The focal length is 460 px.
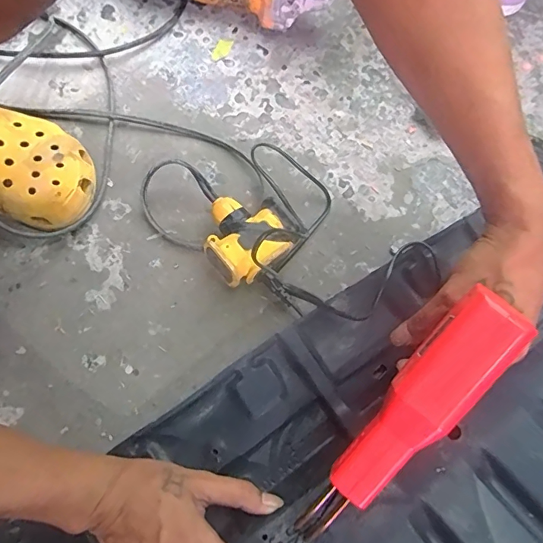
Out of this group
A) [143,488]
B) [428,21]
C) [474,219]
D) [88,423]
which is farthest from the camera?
[474,219]

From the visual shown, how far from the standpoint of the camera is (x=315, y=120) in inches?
21.42

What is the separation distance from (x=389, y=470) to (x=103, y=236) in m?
0.349

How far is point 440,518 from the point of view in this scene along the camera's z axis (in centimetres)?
35.2

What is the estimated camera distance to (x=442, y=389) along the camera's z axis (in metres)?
0.285

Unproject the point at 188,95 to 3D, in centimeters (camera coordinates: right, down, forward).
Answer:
(-10.0, -21.0, 54.7)

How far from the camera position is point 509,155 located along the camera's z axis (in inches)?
11.66

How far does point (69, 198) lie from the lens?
1.480 ft

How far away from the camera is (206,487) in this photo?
350 millimetres

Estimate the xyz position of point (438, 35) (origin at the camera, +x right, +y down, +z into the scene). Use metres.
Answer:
(0.105, -0.148, 0.287)

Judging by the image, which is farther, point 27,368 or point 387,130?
point 387,130

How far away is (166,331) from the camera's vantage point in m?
0.444

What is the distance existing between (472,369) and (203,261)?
28.0 centimetres

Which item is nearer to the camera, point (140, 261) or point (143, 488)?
point (143, 488)

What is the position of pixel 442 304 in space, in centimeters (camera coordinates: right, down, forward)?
(12.6, 2.4, 33.8)

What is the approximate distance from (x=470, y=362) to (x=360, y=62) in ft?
1.423

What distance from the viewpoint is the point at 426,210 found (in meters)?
0.507

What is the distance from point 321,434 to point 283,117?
356 millimetres

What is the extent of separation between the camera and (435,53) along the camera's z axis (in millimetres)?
294

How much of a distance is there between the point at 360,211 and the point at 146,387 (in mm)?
287

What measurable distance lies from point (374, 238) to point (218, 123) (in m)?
0.224

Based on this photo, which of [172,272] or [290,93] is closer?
[172,272]

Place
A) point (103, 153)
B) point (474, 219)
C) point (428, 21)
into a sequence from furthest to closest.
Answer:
point (103, 153) → point (474, 219) → point (428, 21)
